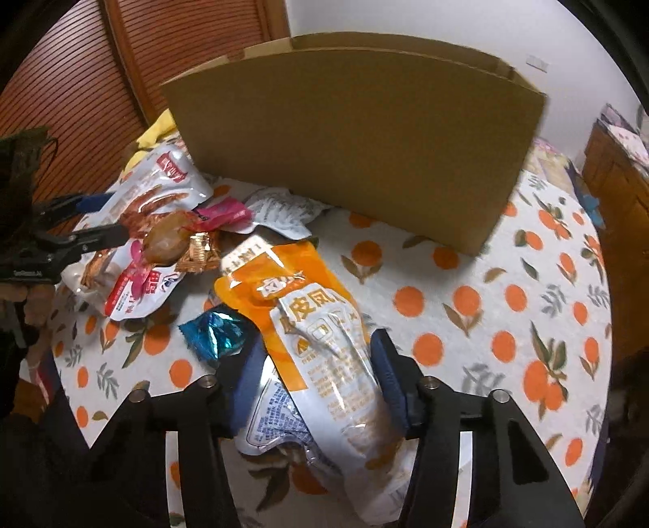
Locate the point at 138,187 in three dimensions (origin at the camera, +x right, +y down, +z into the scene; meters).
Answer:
(-0.167, -0.076, 0.181)

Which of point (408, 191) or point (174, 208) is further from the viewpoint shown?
point (174, 208)

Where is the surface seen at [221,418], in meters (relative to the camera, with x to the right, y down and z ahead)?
(-0.030, 0.046, 0.063)

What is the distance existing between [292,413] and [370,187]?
0.468ft

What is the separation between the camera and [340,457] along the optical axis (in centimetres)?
8.5

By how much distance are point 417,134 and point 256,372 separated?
0.137m

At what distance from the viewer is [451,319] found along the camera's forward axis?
134mm

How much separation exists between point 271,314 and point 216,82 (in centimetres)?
16.8

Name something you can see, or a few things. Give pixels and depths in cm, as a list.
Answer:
- open cardboard box (357, 134): 12.9 cm
- blue foil wrapper (219, 333): 12.9 cm
- blue-and-white pouch (276, 423): 9.9 cm
- orange-and-white pouch (321, 325): 11.4 cm

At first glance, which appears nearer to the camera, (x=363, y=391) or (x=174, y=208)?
(x=363, y=391)

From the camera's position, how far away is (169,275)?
158 millimetres

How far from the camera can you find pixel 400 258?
163 millimetres

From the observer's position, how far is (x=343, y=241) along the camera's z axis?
0.577 feet

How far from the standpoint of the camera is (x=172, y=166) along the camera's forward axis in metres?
0.197

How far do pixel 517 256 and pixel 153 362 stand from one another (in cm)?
28.1

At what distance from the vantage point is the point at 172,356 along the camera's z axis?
0.461 feet

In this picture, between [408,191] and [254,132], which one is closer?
[408,191]

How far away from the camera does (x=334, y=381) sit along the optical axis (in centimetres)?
10.3
